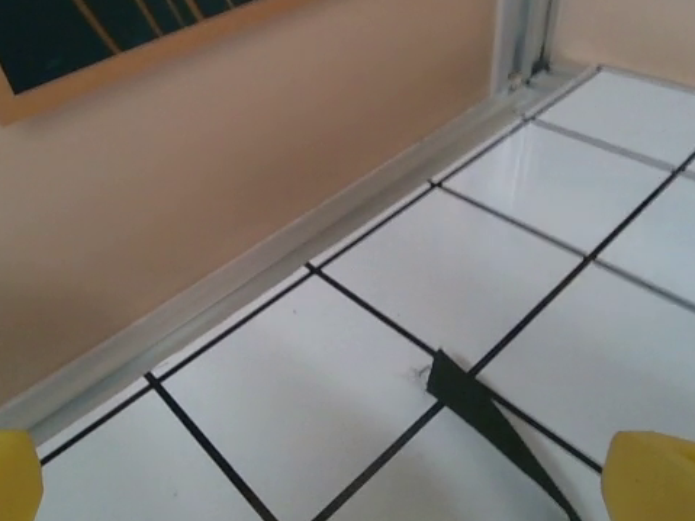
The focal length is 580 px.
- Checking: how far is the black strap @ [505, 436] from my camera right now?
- roughly 23.1 cm
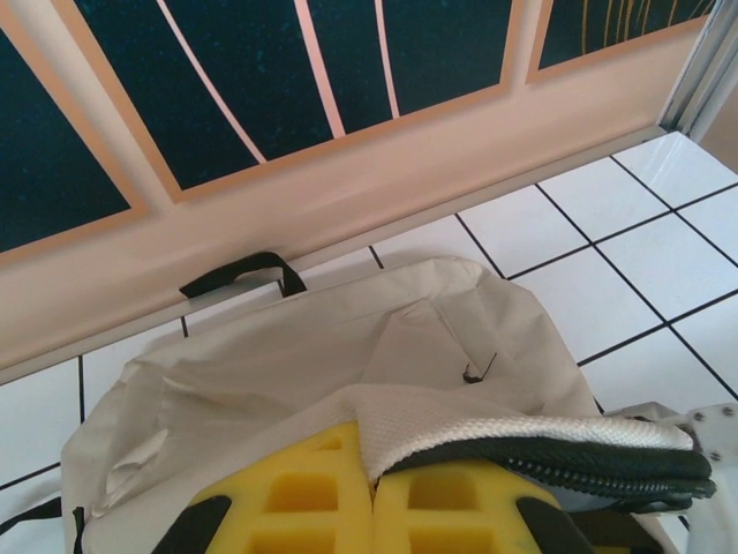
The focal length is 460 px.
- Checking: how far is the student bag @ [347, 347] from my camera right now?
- roughly 40.9 cm
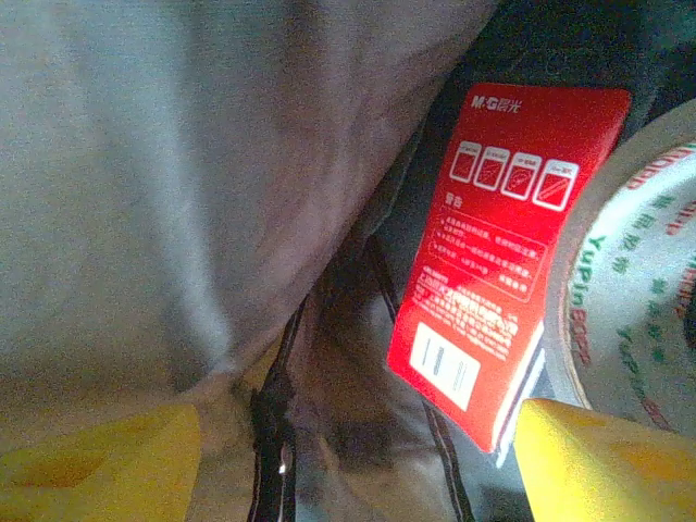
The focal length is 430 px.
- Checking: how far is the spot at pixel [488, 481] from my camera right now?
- roughly 20.1 cm
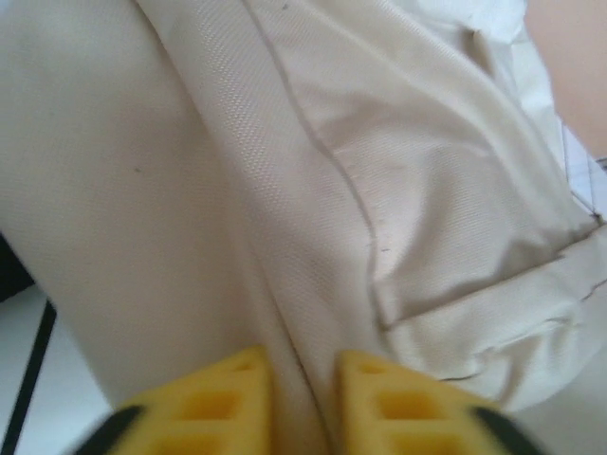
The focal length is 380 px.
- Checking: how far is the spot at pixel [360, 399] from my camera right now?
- roughly 6.7 cm
